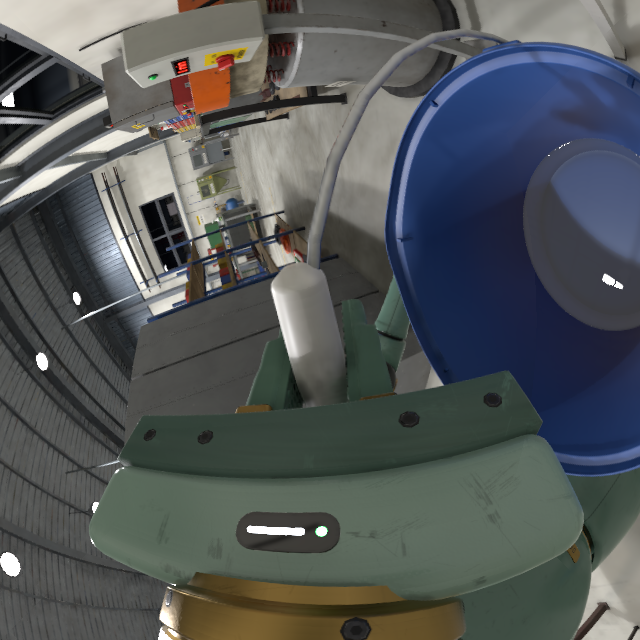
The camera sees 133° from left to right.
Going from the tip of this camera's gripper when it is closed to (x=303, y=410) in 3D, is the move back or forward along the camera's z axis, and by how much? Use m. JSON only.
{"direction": "back", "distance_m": 0.087}

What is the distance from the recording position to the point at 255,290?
2077 millimetres

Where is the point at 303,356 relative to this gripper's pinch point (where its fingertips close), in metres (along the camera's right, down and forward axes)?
(-0.009, 0.012, -0.061)

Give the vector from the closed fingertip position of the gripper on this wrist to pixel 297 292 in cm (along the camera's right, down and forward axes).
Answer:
(-1.0, -0.8, -7.2)

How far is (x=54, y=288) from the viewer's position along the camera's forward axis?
6.332 metres

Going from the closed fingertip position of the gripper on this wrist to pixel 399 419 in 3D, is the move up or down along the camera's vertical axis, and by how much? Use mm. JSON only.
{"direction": "down", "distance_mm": 22}

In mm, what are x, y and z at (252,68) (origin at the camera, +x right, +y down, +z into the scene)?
(-189, -705, 528)

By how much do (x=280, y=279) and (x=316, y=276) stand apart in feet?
0.036

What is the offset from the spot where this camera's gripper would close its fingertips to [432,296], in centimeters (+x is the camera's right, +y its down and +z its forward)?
(11.3, -2.4, 11.5)

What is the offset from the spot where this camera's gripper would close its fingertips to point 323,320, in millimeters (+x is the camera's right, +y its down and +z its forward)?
(-2, 0, -66)

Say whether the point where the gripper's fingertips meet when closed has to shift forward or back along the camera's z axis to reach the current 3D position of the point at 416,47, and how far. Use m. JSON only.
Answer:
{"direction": "back", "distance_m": 0.091}

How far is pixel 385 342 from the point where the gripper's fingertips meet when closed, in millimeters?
372

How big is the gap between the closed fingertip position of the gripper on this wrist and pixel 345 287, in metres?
1.823

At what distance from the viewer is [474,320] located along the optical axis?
0.872 ft

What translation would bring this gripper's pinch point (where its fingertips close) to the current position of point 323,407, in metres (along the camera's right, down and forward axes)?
(-0.002, 0.021, -0.087)

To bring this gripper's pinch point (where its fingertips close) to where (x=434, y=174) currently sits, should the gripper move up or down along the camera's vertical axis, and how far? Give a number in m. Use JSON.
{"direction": "up", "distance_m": 0.131}

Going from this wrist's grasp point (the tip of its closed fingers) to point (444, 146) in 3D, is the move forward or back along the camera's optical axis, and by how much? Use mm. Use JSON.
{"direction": "forward", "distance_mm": 30}

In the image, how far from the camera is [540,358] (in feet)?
0.740

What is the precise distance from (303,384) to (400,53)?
12.9cm
